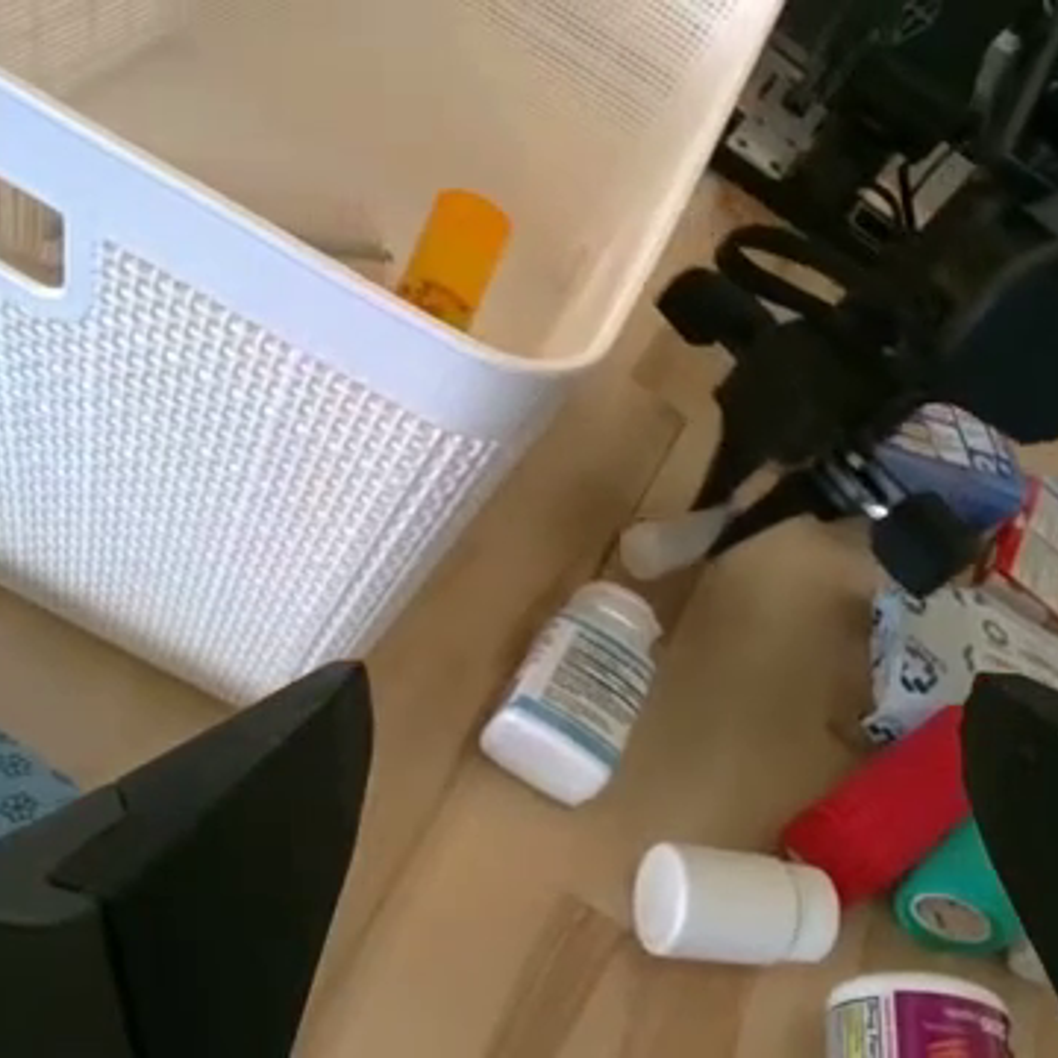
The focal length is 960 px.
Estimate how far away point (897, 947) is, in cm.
37.5
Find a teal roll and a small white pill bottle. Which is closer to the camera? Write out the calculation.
Teal roll: pixel (956, 909), depth: about 38.0 cm
Small white pill bottle: pixel (556, 733), depth: about 33.2 cm
Comparison: 33.2 < 38.0
Closer to the camera: small white pill bottle
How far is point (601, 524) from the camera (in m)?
0.423
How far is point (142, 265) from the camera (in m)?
0.186
